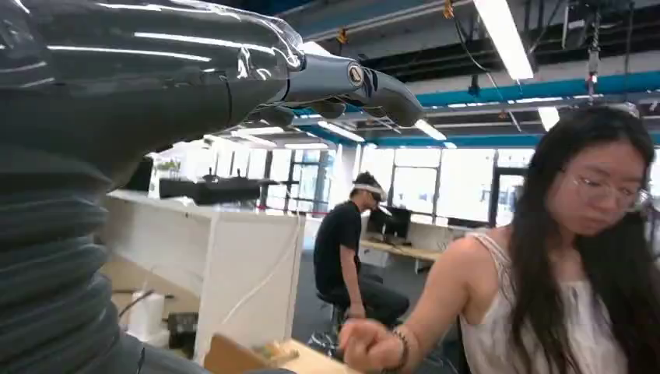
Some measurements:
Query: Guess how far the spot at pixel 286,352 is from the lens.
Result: 594 mm
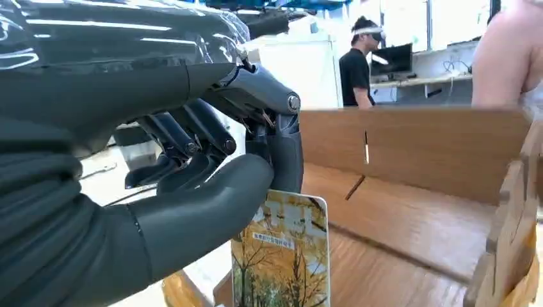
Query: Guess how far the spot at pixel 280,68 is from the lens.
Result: 493 mm
